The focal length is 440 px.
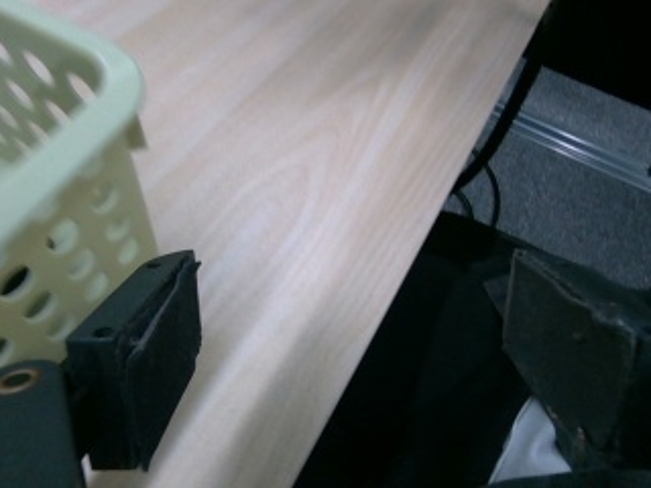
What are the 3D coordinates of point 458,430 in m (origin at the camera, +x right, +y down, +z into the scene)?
(0.077, 0.107, 0.254)

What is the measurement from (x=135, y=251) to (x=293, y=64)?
0.466 feet

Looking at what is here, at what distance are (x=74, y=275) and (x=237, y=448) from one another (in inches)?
2.85

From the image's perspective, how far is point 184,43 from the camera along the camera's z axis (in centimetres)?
23.5

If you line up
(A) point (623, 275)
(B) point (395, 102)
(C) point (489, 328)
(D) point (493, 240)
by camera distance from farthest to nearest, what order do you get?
(A) point (623, 275), (D) point (493, 240), (C) point (489, 328), (B) point (395, 102)

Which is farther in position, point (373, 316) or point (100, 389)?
point (373, 316)

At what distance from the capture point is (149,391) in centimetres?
7.3

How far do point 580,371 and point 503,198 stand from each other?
36.99 inches

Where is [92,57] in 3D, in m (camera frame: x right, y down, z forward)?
(-0.055, -0.044, 0.103)

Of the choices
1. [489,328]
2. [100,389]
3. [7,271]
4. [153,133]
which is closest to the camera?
[100,389]

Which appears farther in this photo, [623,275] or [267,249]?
[623,275]

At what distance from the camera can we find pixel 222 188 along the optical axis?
0.190 meters

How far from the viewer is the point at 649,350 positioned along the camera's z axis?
0.064 meters

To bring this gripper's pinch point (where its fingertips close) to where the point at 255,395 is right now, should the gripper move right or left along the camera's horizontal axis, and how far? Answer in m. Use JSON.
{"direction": "left", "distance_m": 0.031}

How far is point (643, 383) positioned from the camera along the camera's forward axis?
0.065 meters

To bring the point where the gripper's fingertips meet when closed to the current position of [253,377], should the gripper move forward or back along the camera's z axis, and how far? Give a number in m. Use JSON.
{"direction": "forward", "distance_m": 0.038}

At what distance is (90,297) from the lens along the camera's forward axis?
0.133m

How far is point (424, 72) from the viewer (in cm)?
24.7

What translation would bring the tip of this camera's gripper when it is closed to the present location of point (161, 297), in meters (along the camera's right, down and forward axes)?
(-0.038, 0.002, -0.033)

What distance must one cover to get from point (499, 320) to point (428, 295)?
4.6cm

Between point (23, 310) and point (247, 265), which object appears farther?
point (247, 265)

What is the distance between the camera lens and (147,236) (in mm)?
152

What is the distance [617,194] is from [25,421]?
116.1cm

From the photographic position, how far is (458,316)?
0.287 metres

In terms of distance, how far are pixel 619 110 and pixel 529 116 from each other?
0.258 metres

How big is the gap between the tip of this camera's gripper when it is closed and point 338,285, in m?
0.060

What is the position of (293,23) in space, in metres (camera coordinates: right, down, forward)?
(-0.018, -0.129, 0.257)
